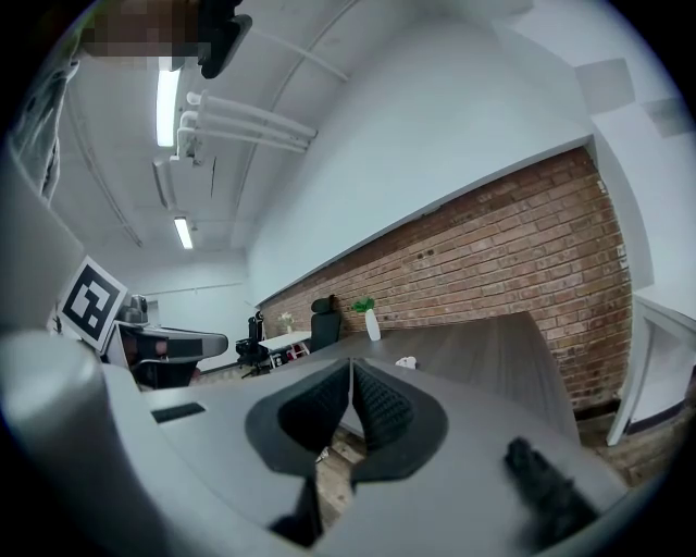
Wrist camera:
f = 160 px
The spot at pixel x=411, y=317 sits 106.0 cm from the camera.
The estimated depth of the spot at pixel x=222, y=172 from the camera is 193.2 cm.
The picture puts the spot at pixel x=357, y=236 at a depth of 116.9 cm.
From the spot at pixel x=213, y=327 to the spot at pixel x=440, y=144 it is 526.6 cm.
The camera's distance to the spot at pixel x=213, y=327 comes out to 342.6 cm.
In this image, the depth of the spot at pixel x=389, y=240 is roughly 113.3 cm.
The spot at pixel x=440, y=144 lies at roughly 66.3 cm from the camera.
